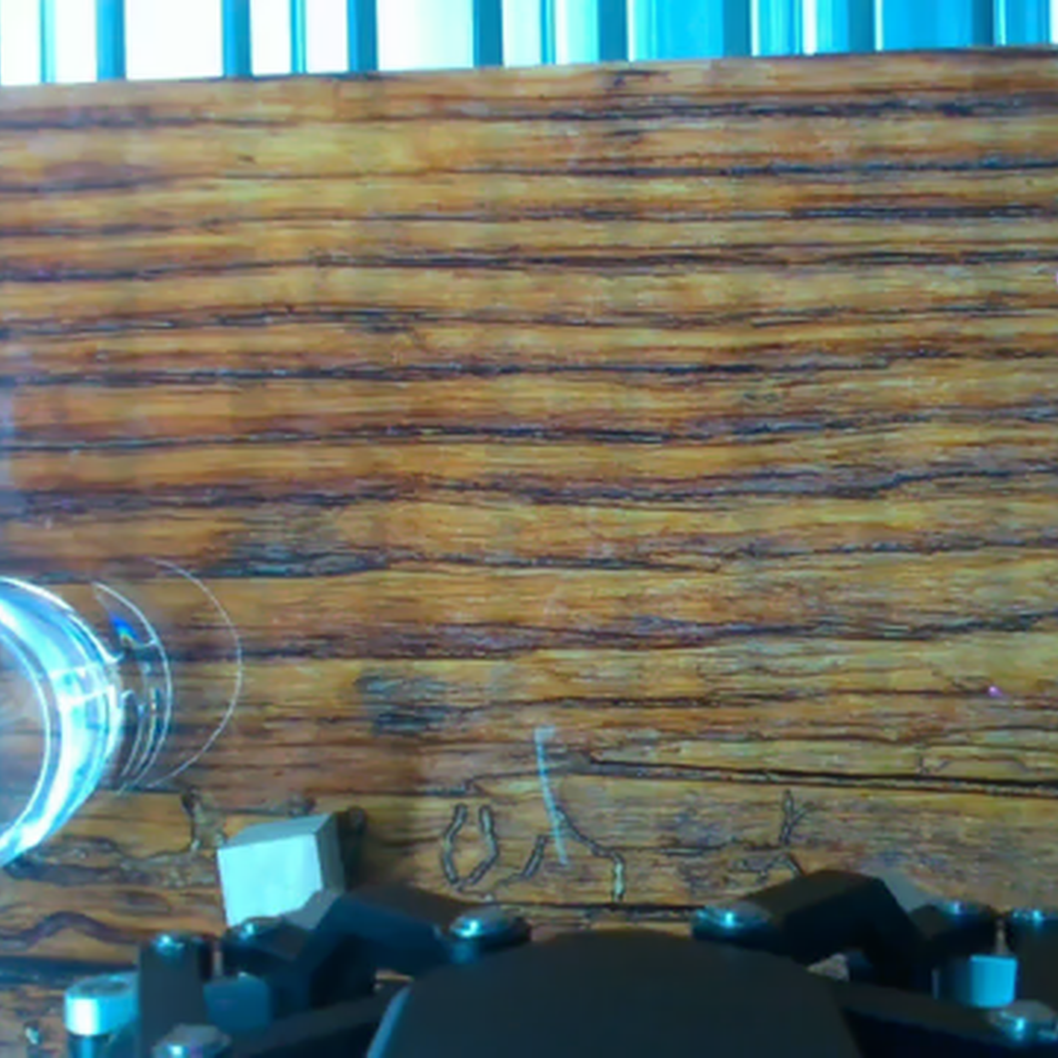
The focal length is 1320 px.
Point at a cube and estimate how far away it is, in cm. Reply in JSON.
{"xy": [274, 877], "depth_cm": 38.2}
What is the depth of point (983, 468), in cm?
41.3
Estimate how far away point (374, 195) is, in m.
0.41
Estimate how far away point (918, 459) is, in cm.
41.3
